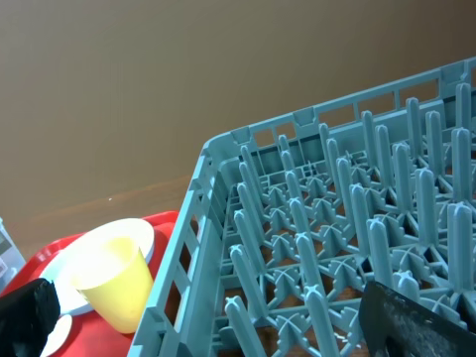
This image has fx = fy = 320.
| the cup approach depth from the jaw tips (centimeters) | 20.3 |
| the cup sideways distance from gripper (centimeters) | left 11.9 |
